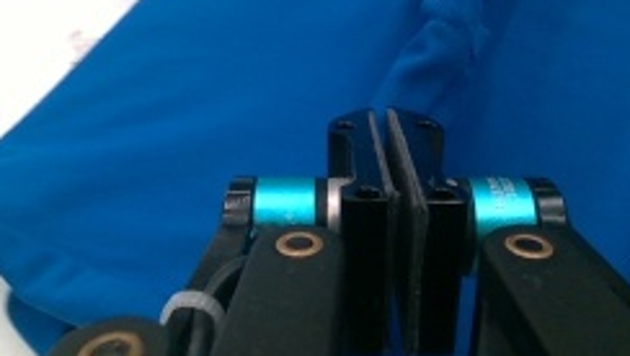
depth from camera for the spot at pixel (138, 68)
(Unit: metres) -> 0.178
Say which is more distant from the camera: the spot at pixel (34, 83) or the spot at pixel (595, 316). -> spot at pixel (34, 83)
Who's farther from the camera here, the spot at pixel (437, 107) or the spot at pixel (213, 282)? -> spot at pixel (437, 107)
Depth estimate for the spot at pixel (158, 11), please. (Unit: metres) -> 0.188
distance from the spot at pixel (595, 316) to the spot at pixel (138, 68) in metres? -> 0.153
